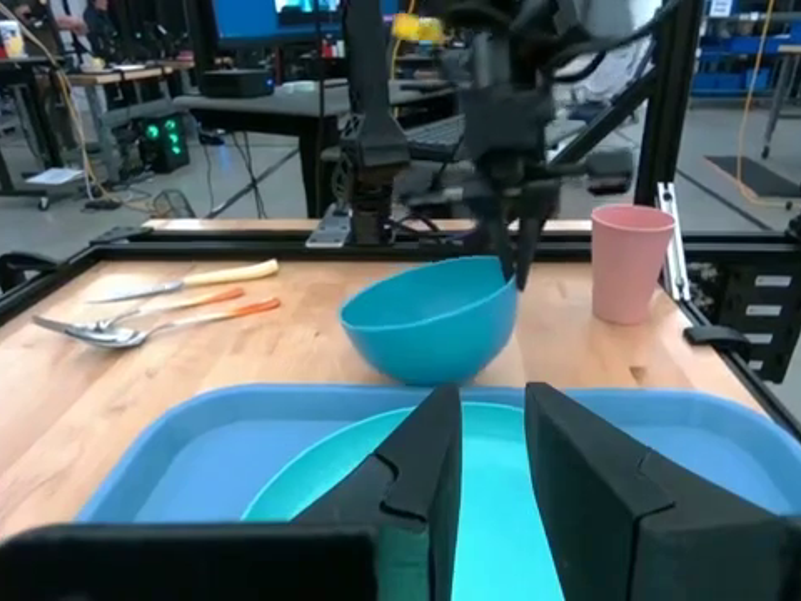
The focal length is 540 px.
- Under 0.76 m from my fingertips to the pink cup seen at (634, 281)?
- yes
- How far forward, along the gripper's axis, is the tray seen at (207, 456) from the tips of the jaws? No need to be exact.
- Roughly 22 cm ahead of the tips.
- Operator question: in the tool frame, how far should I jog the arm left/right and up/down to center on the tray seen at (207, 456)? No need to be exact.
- To center the tray seen at (207, 456) on the tool axis, the gripper moves 17 cm to the left and 17 cm down.
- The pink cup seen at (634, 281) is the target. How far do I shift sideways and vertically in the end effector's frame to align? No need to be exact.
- You'd move 18 cm to the right and 10 cm down.
